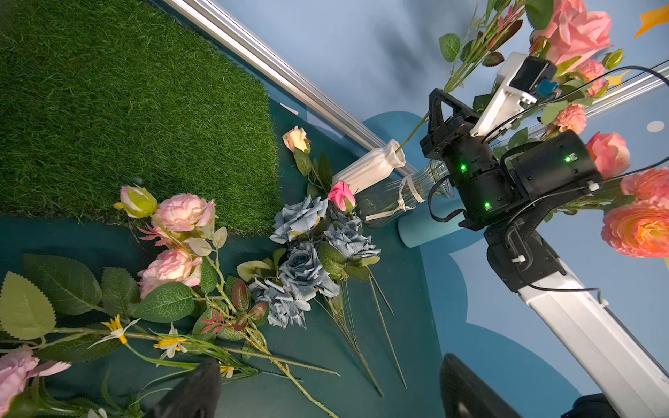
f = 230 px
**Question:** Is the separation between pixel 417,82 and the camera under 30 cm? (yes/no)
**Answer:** No.

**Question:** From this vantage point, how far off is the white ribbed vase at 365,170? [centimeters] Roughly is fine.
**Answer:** 45 cm.

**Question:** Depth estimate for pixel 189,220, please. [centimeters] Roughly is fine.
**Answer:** 25 cm.

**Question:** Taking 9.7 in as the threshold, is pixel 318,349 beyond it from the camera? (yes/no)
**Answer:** Yes.

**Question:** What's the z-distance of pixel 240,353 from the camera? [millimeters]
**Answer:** 294 mm.

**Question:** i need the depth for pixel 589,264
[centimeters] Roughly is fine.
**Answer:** 57 cm.

